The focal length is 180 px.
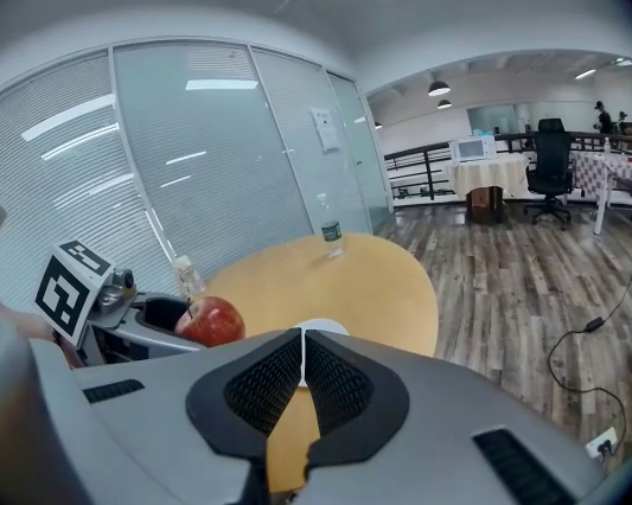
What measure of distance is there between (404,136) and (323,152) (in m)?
3.359

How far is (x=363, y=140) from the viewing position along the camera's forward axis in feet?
7.546

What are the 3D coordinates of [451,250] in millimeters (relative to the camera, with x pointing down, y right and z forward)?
(-2, 1363, 1587)

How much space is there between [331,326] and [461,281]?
1408mm

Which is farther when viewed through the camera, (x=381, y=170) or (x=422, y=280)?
(x=381, y=170)

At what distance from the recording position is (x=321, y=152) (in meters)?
1.647

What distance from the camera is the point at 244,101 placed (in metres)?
1.001

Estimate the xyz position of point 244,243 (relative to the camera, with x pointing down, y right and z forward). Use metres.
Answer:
(-0.057, -0.479, 1.148)

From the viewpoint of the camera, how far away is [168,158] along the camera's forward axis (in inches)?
28.79

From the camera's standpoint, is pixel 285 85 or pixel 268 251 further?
pixel 285 85

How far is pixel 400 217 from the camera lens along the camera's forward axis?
2.763 m

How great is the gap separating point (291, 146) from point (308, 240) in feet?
3.114

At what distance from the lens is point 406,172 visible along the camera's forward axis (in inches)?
124.15

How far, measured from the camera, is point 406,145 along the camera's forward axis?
369.7 centimetres

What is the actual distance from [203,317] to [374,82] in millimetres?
3614

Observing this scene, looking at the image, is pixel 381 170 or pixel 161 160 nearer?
pixel 161 160

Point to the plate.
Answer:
(324, 326)

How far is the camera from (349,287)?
1.588 feet

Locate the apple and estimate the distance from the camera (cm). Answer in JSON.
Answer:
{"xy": [210, 321], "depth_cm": 15.2}
